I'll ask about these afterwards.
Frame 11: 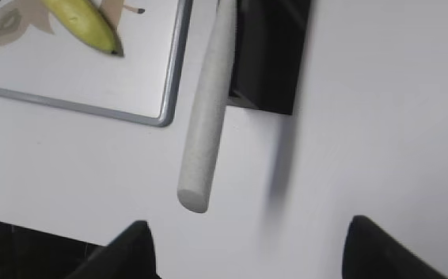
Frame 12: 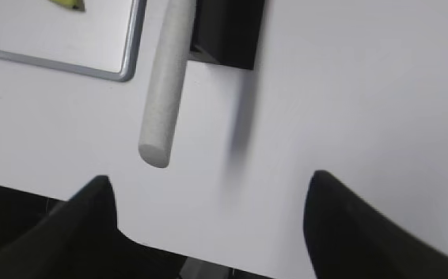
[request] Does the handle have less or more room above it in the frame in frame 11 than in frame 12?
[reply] more
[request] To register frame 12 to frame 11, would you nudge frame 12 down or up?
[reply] down
